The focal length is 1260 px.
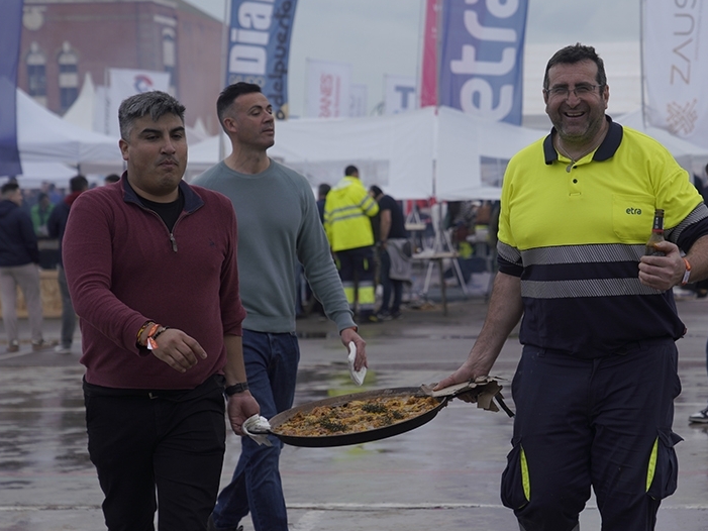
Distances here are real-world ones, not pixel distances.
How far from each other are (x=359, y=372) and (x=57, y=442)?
14.8 ft

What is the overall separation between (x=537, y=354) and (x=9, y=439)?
609cm

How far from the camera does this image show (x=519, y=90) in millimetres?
20148

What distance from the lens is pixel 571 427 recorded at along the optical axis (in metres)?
3.96

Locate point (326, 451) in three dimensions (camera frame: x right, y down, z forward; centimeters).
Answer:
(-18, 124, 837)

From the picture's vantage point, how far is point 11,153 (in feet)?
62.7

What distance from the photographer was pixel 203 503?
13.2 feet

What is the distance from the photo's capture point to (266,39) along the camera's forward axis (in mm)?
18770

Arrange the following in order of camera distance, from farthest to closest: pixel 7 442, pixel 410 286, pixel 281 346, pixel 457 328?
pixel 410 286, pixel 457 328, pixel 7 442, pixel 281 346

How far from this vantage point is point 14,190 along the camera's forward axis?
15.8 m

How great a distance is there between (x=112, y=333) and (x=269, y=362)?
153 centimetres

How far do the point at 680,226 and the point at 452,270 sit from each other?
745 inches

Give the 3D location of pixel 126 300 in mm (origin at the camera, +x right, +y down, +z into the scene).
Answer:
(-706, 109, 3955)

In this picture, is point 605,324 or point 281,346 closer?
point 605,324

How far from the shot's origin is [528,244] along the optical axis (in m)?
4.10

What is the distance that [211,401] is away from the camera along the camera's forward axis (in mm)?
4127

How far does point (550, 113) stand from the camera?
4.10 metres

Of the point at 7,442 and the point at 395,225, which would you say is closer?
the point at 7,442

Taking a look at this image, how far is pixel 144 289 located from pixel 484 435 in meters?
5.17

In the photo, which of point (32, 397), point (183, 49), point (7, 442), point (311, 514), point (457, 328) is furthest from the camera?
point (183, 49)

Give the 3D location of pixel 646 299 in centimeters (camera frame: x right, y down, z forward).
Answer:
(92, 11, 394)

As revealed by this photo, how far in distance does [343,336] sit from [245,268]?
1.62 ft

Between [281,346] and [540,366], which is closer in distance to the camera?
[540,366]
